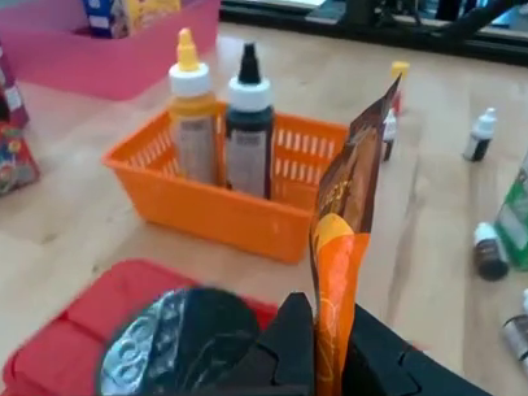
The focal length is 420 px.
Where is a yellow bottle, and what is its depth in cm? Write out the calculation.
Position in the image: (192, 108)
Endpoints: (169, 107), (215, 106)
Size in the image = √((215 - 169)² + (107 - 106)²) = 46 px
Physical size ≈ 3.3 cm
Distance from the camera = focal length × physical size / size in the image = 420 × 3.3 / 46 = 30.1 cm
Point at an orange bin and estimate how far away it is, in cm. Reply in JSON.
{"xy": [258, 225], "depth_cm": 26.6}
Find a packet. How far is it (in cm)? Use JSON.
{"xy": [343, 218], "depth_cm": 9.7}
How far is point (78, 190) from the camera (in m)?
0.344
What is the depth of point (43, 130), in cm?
41.4
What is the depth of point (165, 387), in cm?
11.4
